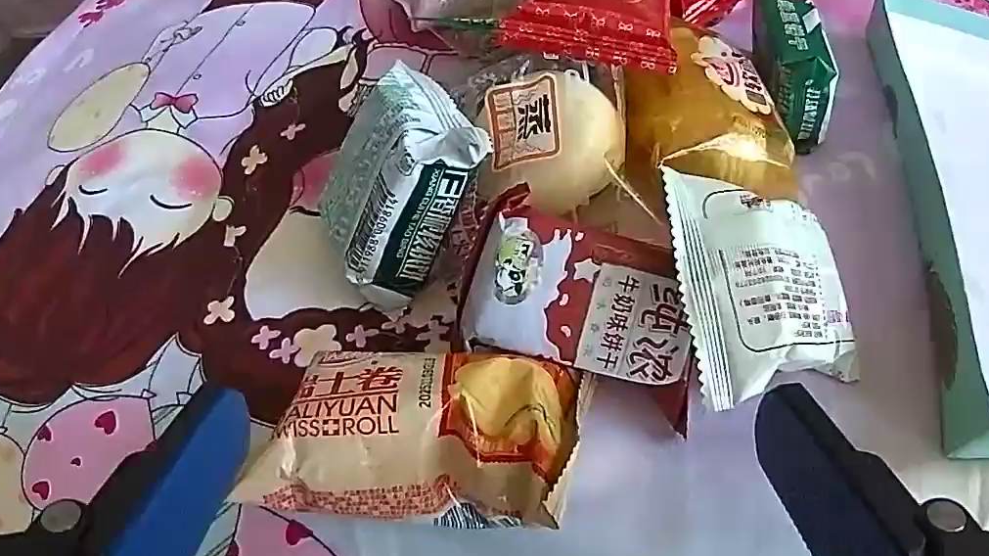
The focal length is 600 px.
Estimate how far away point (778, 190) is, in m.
0.19
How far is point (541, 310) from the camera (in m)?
0.16
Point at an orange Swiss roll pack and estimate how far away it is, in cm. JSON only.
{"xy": [424, 435], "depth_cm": 13.5}
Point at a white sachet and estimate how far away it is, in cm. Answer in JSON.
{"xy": [765, 286], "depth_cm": 14.7}
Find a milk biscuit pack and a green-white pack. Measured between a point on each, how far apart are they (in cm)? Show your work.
Milk biscuit pack: at (580, 315), depth: about 16.4 cm
Green-white pack: at (394, 188), depth: about 17.6 cm
Gap across the image: about 6.4 cm
Depth gap = 17.6 - 16.4 = 1.2 cm
Total distance = sqrt(gap across the image^2 + depth gap^2) = sqrt(6.4^2 + 1.2^2) = 6.5 cm
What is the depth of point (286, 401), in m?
0.18
